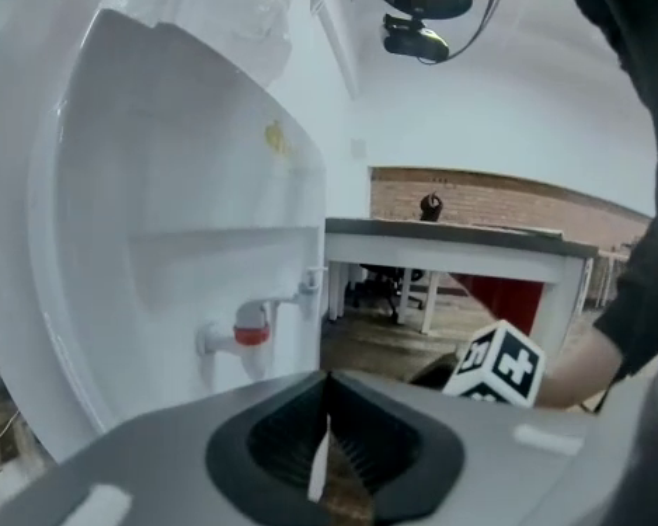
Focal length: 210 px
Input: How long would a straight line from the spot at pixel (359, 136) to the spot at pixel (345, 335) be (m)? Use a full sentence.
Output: The straight-line distance between the spot at pixel (359, 136) and the spot at pixel (345, 335) is 1.89 metres.
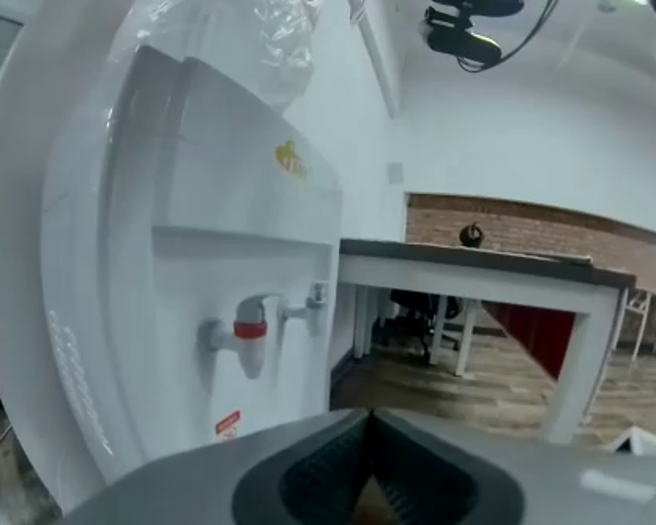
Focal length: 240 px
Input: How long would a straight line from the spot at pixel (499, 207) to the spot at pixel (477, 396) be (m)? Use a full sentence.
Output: The straight-line distance between the spot at pixel (499, 207) and the spot at pixel (477, 396) is 1.74 metres.
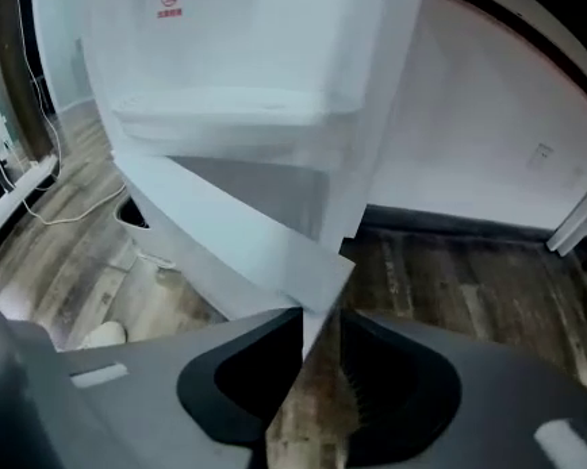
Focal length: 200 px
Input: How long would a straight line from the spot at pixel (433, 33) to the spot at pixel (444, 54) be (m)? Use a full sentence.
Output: The straight-line distance between the spot at pixel (433, 33) and the spot at pixel (444, 54) is 0.05 metres.
